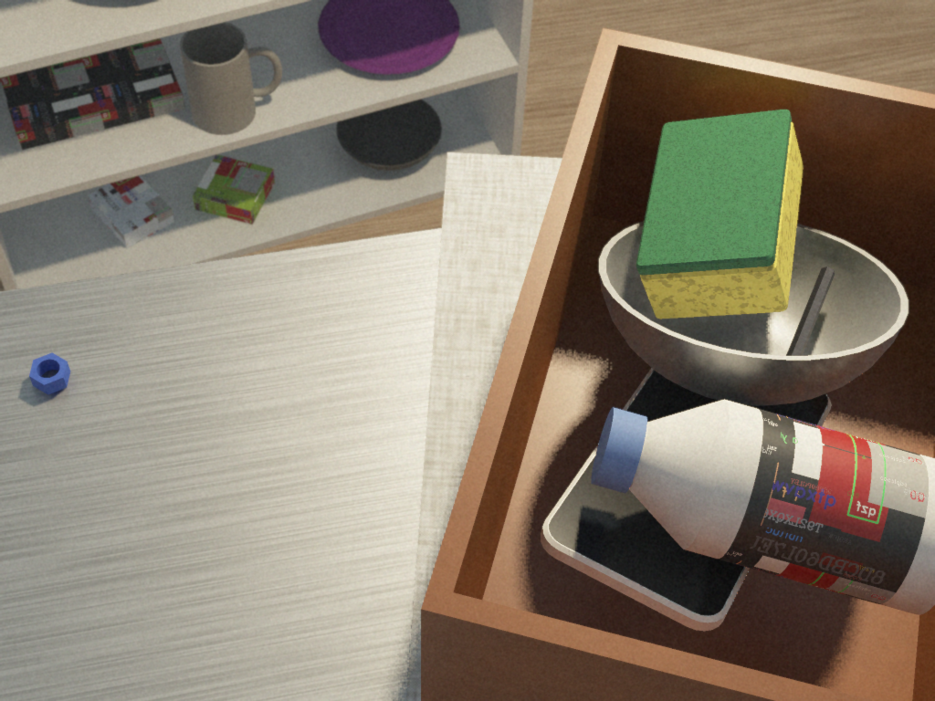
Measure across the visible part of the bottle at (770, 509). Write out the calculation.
Real span ≈ 5.8 cm
Opposite edges: (753, 569), (796, 419)
Span in the image = √((796 − 753)² + (569 − 419)²) = 156 px
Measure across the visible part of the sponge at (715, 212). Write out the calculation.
Real span ≈ 6.4 cm
Opposite edges: (647, 205), (796, 222)
Span in the image = √((796 − 647)² + (222 − 205)²) = 150 px
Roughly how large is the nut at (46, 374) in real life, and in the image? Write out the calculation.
Real span ≈ 1.8 cm
Opposite edges: (31, 380), (69, 366)
Span in the image = √((69 − 31)² + (380 − 366)²) = 40 px
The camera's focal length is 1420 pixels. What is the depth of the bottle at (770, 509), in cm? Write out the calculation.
Distance from the camera = focal length × real span / span in the image = 1420 × 5.8 / 156 = 52.8 cm
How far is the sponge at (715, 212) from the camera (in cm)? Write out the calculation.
Distance from the camera = focal length × real span / span in the image = 1420 × 6.4 / 150 = 60.6 cm
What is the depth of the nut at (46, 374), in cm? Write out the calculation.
Distance from the camera = focal length × real span / span in the image = 1420 × 1.8 / 40 = 63.9 cm
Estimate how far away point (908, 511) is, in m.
0.507
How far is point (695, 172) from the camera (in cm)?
61.3
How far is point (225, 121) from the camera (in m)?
1.674
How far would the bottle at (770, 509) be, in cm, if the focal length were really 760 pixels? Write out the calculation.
Distance from the camera = focal length × real span / span in the image = 760 × 5.8 / 156 = 28.3 cm
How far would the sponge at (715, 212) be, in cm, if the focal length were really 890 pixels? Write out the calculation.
Distance from the camera = focal length × real span / span in the image = 890 × 6.4 / 150 = 38.0 cm
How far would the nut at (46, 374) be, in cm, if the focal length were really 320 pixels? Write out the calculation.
Distance from the camera = focal length × real span / span in the image = 320 × 1.8 / 40 = 14.4 cm
